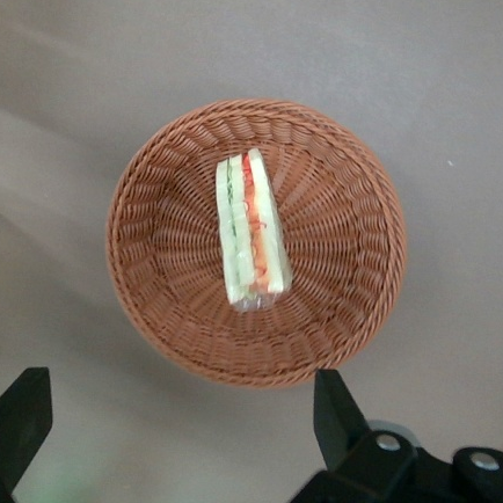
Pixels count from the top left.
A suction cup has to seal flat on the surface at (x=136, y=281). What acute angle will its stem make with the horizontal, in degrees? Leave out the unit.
31
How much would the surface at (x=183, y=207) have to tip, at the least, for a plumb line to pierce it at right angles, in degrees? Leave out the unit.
7
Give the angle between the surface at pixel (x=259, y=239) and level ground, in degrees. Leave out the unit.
41
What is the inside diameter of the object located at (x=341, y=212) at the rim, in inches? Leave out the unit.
10.7
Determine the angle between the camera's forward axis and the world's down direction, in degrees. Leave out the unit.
17
